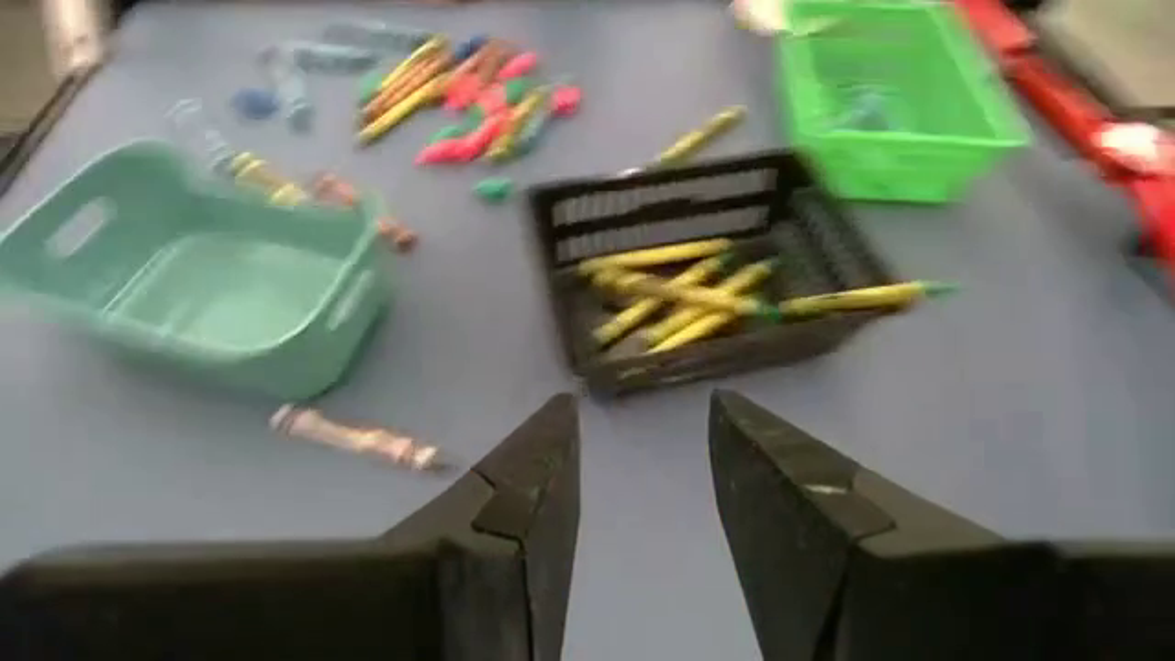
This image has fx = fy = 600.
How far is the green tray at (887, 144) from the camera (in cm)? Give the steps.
Real span: about 13.7 cm
Edges: (784, 100), (1010, 100)
Apparent span = 1010 - 784 = 226 px
Distance = focal length * real span / apparent span = 600 * 13.7 / 226 = 36.4 cm
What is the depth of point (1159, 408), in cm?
29.8
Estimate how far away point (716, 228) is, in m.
0.343
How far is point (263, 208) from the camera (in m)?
0.325
